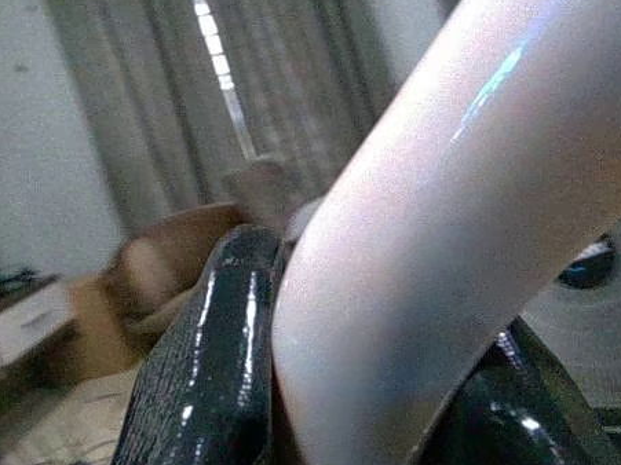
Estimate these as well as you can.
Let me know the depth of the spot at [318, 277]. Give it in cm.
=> Around 6.3 centimetres.
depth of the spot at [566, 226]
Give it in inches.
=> Around 2.3 inches.
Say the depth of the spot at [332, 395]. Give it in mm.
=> Around 62 millimetres.
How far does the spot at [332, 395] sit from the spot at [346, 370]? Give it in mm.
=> Around 3 millimetres.
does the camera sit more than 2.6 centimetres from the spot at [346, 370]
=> Yes.
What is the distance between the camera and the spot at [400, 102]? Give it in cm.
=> Around 6.4 centimetres.
